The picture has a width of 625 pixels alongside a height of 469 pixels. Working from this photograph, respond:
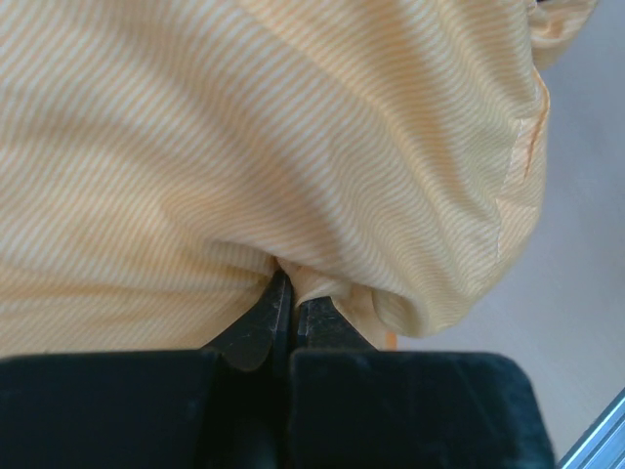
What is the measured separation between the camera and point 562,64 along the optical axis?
0.270 meters

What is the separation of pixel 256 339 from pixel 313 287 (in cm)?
4.2

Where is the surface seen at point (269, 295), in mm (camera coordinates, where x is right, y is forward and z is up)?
(-14, 116, -17)

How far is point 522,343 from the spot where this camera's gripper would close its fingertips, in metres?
0.223

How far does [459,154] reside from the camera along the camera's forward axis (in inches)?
5.83

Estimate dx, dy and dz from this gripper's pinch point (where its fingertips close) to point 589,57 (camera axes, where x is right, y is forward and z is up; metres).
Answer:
(0.205, 0.126, 0.149)

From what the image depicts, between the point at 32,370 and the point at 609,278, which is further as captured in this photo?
the point at 609,278

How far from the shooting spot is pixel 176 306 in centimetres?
14.7

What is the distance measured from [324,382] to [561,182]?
0.313 metres

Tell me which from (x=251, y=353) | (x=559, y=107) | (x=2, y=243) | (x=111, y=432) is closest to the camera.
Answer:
(x=111, y=432)

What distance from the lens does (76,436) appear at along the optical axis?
2.9cm

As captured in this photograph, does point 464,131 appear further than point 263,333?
Yes

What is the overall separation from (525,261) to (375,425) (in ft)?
0.957

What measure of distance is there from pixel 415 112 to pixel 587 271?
24.7 cm

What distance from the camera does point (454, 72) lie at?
5.37 inches

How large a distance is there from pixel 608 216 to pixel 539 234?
0.227 ft

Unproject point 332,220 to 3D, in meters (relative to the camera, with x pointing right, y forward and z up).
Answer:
(0.005, 0.122, 0.006)

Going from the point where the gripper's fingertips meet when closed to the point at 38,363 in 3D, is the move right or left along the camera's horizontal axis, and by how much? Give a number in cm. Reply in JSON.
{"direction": "left", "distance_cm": 1.8}

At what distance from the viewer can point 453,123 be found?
142mm

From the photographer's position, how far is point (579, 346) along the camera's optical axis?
0.304 metres

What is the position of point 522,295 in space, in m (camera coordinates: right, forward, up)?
(0.155, 0.283, -0.041)

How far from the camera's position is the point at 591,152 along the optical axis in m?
0.285

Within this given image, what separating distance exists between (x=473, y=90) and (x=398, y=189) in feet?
0.162

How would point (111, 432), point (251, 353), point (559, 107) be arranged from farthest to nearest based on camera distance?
point (559, 107) → point (251, 353) → point (111, 432)

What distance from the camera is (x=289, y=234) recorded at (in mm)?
129

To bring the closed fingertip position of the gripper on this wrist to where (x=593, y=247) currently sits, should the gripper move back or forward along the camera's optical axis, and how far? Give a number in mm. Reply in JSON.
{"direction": "forward", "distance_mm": 147}

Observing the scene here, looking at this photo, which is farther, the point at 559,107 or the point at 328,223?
the point at 559,107
